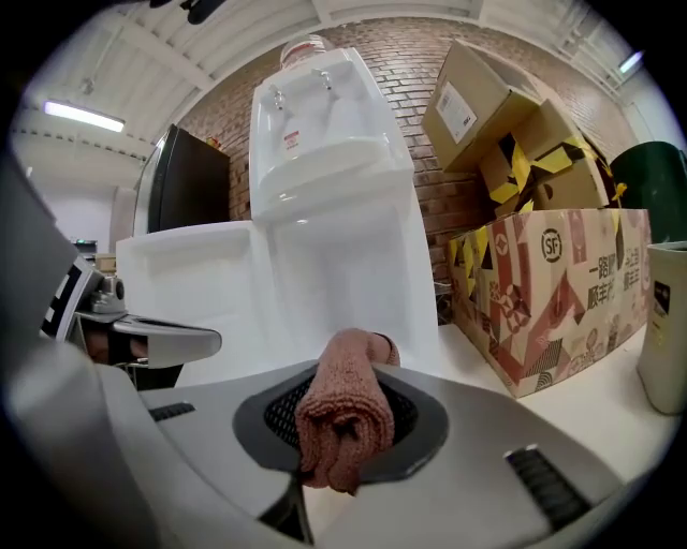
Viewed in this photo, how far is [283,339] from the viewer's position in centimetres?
30.1

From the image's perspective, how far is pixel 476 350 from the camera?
1.117 feet

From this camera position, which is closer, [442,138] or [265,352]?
[265,352]

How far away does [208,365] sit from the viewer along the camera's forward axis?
24.1 cm

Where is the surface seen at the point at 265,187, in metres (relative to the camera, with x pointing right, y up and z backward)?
(-0.141, 0.155, -0.253)

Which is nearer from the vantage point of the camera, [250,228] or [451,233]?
[250,228]

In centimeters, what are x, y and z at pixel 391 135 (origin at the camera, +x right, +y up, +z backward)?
(7.5, 22.1, -20.7)

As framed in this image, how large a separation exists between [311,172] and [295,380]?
10.56 inches

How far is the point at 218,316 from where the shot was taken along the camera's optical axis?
0.266m

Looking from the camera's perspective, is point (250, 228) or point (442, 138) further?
point (442, 138)

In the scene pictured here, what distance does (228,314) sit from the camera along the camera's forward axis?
0.276 meters

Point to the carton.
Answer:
[557, 300]

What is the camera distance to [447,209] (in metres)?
0.537

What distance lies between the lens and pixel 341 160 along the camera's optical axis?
0.711ft

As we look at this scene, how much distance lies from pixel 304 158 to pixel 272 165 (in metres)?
0.118

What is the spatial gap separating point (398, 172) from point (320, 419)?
28.3 cm

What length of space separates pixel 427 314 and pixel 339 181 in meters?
0.263

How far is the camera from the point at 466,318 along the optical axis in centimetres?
41.5
